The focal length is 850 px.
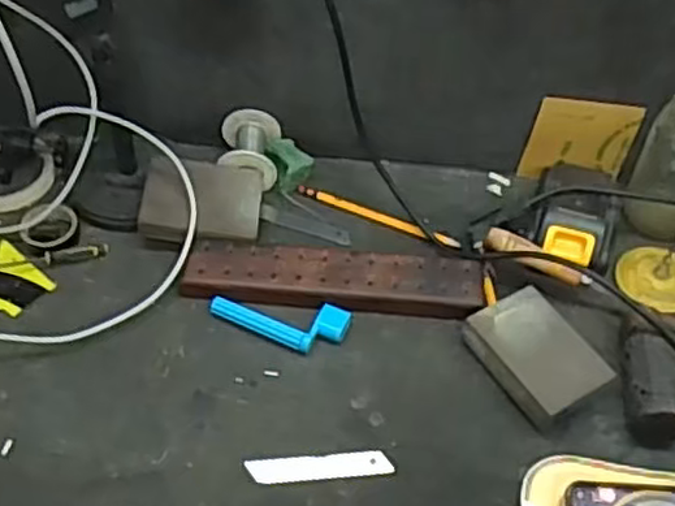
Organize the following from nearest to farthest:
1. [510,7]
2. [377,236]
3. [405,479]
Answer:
[405,479] < [510,7] < [377,236]

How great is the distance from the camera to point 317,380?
0.666 meters

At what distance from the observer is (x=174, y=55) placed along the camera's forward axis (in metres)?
0.732

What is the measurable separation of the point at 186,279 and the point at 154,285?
1.08 inches

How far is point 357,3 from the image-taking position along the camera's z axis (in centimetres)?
69.0

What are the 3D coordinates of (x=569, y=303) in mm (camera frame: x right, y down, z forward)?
(193, 42, 710)

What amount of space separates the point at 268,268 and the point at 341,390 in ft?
0.403

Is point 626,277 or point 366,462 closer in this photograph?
point 366,462

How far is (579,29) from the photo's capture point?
27.00 inches

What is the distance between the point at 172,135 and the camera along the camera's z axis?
0.789 m

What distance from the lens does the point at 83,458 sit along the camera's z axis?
2.014ft

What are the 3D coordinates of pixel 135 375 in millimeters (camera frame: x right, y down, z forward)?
(-158, 96, 658)

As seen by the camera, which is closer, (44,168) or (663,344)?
(663,344)

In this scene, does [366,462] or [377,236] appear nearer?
[366,462]

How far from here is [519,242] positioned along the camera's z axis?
2.305 feet

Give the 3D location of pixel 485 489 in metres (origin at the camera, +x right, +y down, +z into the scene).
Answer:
(0.108, 0.172, 0.615)

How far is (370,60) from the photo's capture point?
74.4cm

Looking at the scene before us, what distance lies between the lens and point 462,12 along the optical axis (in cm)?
69.4

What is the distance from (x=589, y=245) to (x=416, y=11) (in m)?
0.241

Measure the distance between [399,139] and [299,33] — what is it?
148 mm

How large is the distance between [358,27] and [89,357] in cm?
34.7

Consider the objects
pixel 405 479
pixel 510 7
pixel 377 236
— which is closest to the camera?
pixel 405 479

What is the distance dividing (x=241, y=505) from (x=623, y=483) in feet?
0.859
